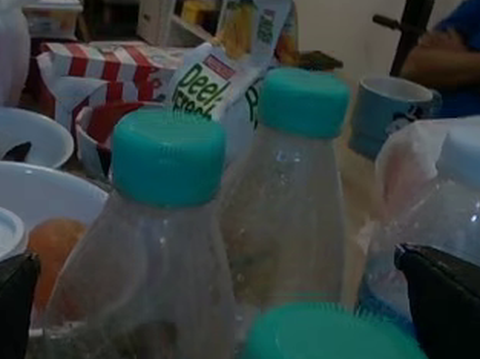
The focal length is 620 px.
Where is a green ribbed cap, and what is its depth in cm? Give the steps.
Position in the image: (301, 103)
Opposite edges: (261, 96), (345, 108)
Size in pixels = √((345 - 261)² + (108 - 96)²) = 85 px
True size ≈ 2.8 cm
Distance = focal length · true size / size in pixels = 620 · 2.8 / 85 = 20.4 cm
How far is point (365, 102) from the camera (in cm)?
70.3
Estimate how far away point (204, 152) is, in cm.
15.3
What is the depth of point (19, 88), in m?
0.616
